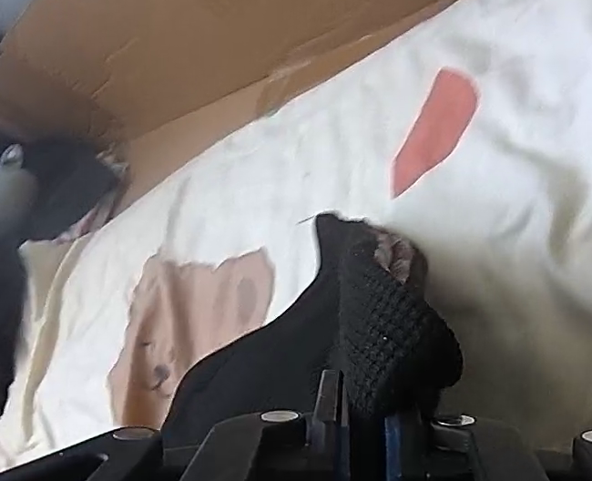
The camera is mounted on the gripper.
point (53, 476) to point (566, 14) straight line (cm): 32.0
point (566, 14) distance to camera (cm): 31.1
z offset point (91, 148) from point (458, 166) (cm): 53.2
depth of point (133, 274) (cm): 58.9
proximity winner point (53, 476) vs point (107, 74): point (53, 476)
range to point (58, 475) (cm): 7.7
